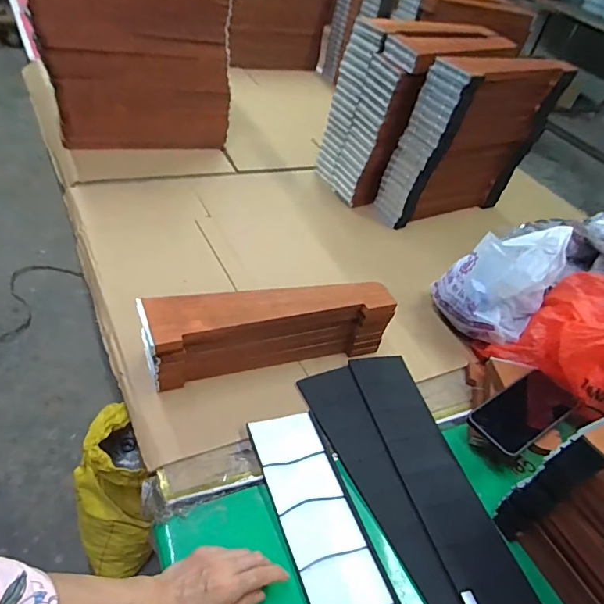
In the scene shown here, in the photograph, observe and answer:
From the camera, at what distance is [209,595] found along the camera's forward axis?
38.7cm

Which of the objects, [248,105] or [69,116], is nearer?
[69,116]

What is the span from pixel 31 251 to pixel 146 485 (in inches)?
62.98

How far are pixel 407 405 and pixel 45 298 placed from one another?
1476 millimetres

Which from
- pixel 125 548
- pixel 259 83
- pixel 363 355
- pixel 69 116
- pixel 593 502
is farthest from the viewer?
pixel 259 83

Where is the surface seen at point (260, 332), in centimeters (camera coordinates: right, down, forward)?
(-5.7, 4.6, 60.3)

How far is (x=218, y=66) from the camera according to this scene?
105.1 cm

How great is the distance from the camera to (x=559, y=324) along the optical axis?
70.5 cm

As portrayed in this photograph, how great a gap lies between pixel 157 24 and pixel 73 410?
1001 millimetres

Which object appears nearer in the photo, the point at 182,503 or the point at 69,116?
the point at 182,503

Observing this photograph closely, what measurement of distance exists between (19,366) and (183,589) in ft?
4.197

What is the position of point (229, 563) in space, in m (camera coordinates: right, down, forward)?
(-0.073, 0.264, 0.412)

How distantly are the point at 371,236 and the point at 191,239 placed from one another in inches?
14.92

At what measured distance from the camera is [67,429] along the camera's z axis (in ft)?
4.062

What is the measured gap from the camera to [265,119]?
1345 mm

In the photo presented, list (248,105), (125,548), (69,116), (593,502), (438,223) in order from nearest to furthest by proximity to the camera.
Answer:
(593,502) → (125,548) → (69,116) → (438,223) → (248,105)

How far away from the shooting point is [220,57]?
1.041m

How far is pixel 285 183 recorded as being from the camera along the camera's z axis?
1.092 meters

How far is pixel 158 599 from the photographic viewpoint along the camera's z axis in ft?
1.253

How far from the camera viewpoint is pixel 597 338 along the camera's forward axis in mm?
607

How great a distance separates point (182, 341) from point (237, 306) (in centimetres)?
9.1

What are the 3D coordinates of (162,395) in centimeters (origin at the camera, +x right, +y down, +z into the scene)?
(-19.2, 13.1, 59.4)

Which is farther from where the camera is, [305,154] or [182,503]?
[305,154]
